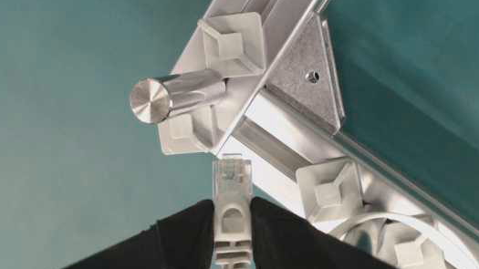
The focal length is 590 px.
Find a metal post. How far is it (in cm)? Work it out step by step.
Position in the image: (176, 95)
Edge pixels: (176, 74), (183, 114)
Size in pixels = √((183 − 176)² + (114 − 74)²) = 41 px
True size ≈ 1.1 cm
Distance = focal length × true size / size in pixels = 590 × 1.1 / 41 = 15.8 cm
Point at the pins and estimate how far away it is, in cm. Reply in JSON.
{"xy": [332, 191], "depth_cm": 19.1}
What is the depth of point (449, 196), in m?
0.216
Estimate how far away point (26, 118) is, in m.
0.263
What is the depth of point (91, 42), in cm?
24.5
